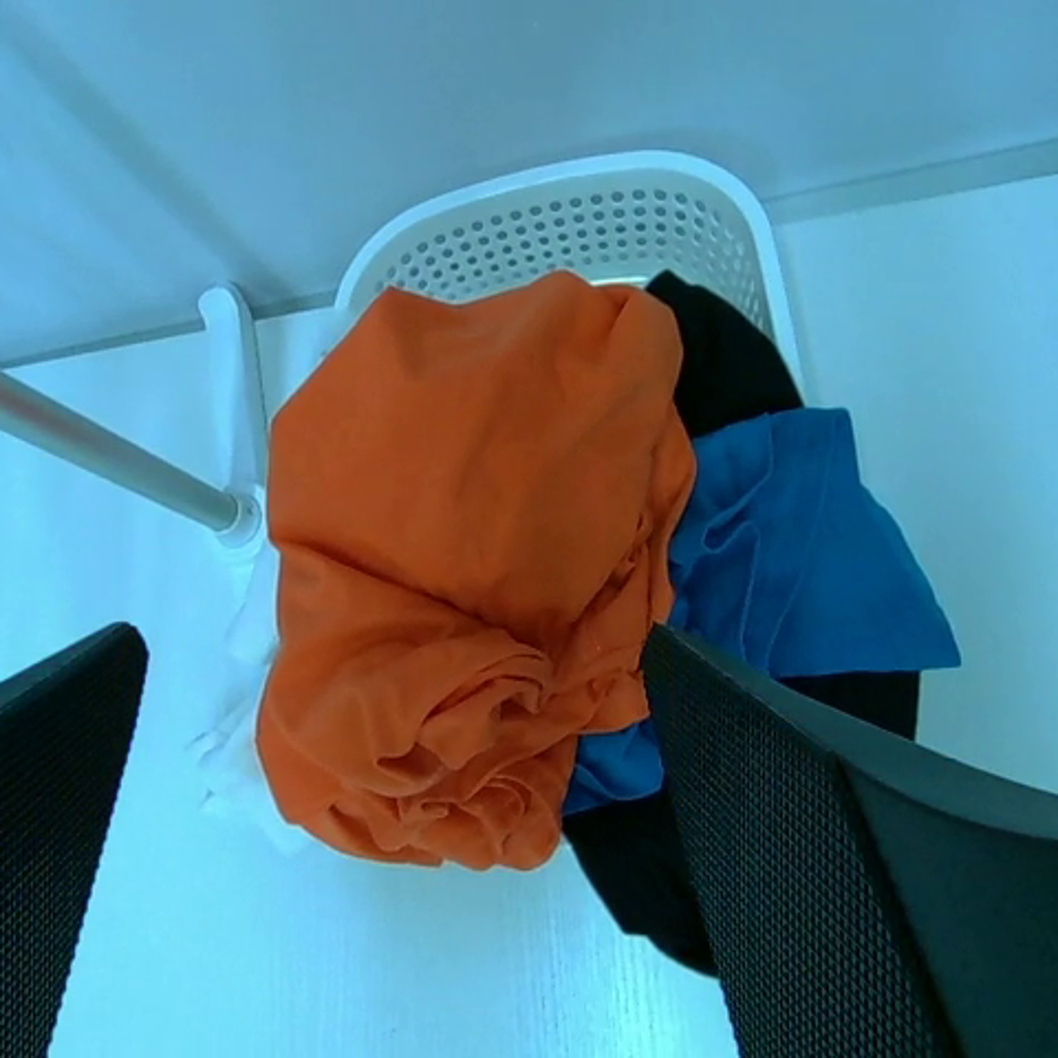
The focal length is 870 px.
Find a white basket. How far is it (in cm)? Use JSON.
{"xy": [616, 219], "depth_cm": 49.3}
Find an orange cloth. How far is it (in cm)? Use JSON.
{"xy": [483, 463], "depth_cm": 34.7}
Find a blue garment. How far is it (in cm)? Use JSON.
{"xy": [796, 574], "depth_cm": 34.9}
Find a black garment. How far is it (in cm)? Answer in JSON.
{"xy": [624, 843], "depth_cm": 36.5}
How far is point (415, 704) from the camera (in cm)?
32.8
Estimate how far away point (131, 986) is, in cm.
52.1
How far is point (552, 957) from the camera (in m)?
0.446
